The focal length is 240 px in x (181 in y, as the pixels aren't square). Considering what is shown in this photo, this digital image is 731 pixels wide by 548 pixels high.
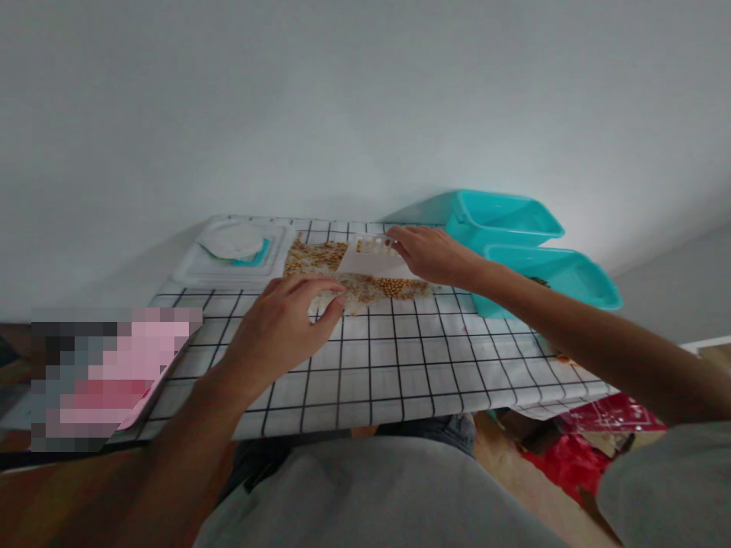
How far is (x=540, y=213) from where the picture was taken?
1.372 ft

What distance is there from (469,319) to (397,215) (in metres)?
0.318

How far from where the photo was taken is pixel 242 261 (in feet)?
1.387

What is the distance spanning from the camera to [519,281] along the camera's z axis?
21.3 centimetres

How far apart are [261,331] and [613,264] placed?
1.003 meters

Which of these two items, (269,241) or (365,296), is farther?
(269,241)

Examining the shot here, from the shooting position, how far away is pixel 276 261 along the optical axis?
1.384 ft

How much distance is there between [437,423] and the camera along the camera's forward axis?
1.398 feet

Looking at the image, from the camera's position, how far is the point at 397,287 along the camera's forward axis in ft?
1.306

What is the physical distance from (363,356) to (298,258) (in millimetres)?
228

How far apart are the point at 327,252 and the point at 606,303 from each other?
44.6 centimetres

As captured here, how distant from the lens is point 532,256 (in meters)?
0.402

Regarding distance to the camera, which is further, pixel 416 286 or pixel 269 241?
pixel 269 241

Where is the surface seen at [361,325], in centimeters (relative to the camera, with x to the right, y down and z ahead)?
(-0.5, 10.1, 36.0)

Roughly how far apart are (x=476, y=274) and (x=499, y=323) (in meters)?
0.202

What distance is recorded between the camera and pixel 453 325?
0.361m

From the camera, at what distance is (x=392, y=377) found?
30.8 centimetres

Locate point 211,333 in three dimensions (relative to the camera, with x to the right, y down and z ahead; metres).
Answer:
(-0.196, 0.102, 0.344)

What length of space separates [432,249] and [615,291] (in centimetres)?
29.8

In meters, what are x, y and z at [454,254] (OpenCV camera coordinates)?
(0.095, -0.027, 0.247)
